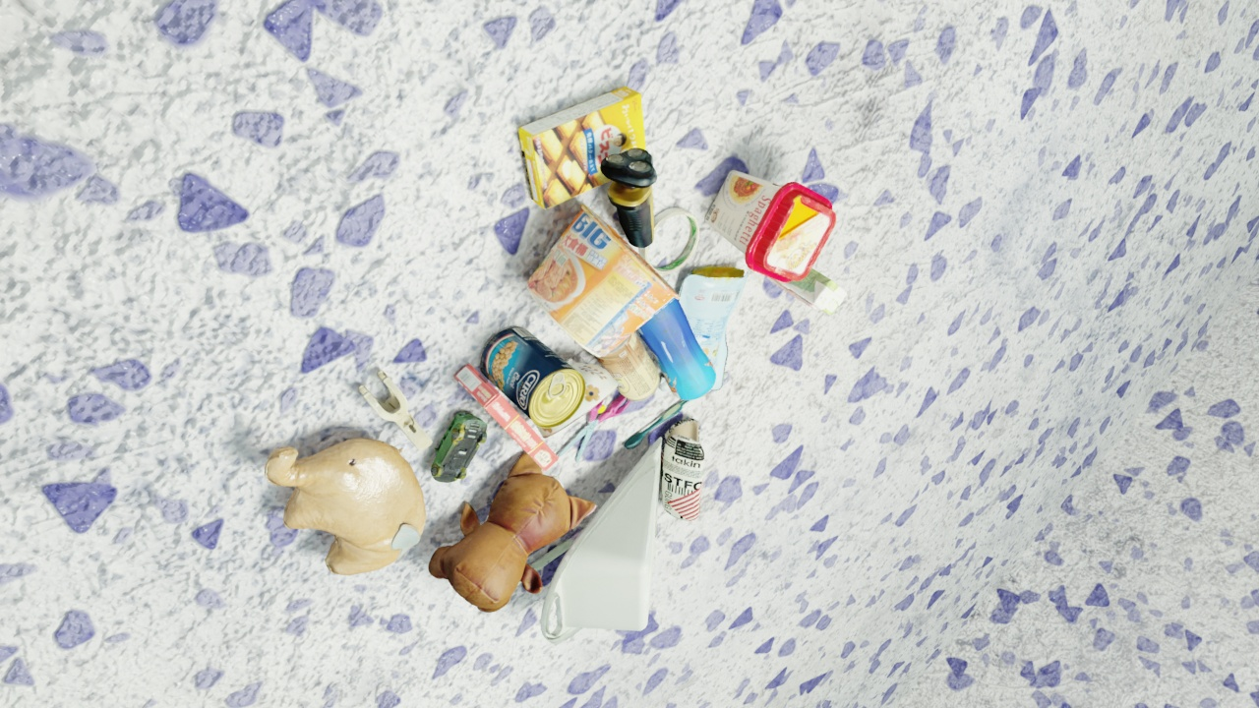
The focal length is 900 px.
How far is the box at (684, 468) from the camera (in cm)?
134.7
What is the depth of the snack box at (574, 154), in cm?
96.4
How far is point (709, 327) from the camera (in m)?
1.210
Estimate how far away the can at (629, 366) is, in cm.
114.7
